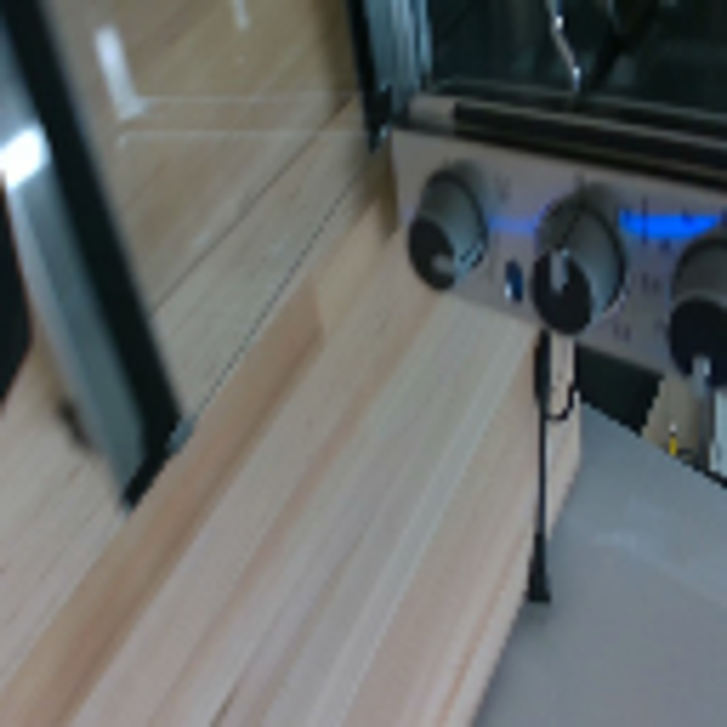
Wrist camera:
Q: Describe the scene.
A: A silver appliance panel with dials and a blue glow sits above a light wooden surface. To the left is a clear panel with a dark and silver edge, and a smooth grey surface fills the lower right. The picture is tilted and somewhat blurry.
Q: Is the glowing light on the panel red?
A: No, it's blue.
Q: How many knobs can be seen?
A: Three knobs can be seen.
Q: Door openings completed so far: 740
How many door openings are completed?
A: 740 door openings
Q: ok so the spot at pixel (x=445, y=548) and the spot at pixel (x=491, y=99), which one is further away from the camera in this shot
A: spot at pixel (x=445, y=548)
